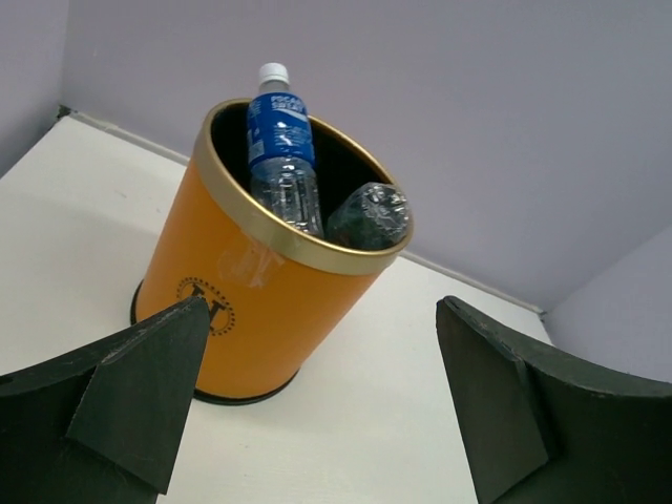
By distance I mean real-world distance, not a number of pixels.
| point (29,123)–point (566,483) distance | 743 millimetres |
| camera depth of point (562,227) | 905 millimetres |
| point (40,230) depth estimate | 493 millimetres |
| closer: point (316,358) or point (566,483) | point (566,483) |
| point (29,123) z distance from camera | 584 millimetres |
